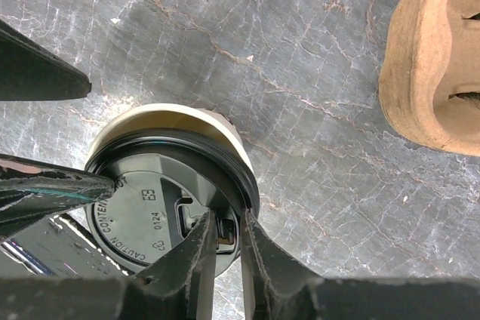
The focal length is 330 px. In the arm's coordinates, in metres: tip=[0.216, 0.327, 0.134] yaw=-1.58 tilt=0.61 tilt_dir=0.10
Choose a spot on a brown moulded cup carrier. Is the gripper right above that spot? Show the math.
Brown moulded cup carrier: at (471, 75)
Spot straight below the gripper: (228, 216)
Gap right in the picture ≈ 0.141 m
Gap up in the picture ≈ 0.064 m
Picture right, in the arm's axes = (cos(yaw), sin(yaw)) = (cos(-1.58), sin(-1.58)) = (-0.009, -1.000)
Picture up, in the arm's axes = (-sin(yaw), cos(yaw)) = (1.000, -0.009)
Move = gap right × picture right + gap up × picture up = 0.141 × (-0.009, -1.000) + 0.064 × (1.000, -0.009) = (0.063, -0.142) m
Goal = tip + move = (0.216, 0.327) + (0.063, -0.142) = (0.279, 0.185) m
Distance to move = √(0.063² + (-0.142)²) = 0.155 m
Lined up (within 0.02 m)? 0.155 ≥ 0.02, so no
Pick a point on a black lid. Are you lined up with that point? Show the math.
Black lid: at (155, 212)
Spot straight below the gripper: (228, 216)
Gap right in the picture ≈ -0.036 m
Gap up in the picture ≈ -0.001 m
Picture right, in the arm's axes = (cos(yaw), sin(yaw)) = (cos(-1.58), sin(-1.58)) = (-0.009, -1.000)
Picture up, in the arm's axes = (-sin(yaw), cos(yaw)) = (1.000, -0.009)
Move = gap right × picture right + gap up × picture up = -0.036 × (-0.009, -1.000) + (-0.001) × (1.000, -0.009) = (-0.001, 0.036) m
Goal = tip + move = (0.216, 0.327) + (-0.001, 0.036) = (0.215, 0.363) m
Distance to move = √((-0.001)² + 0.036²) = 0.036 m
Lined up (within 0.02 m)? 0.036 ≥ 0.02, so no
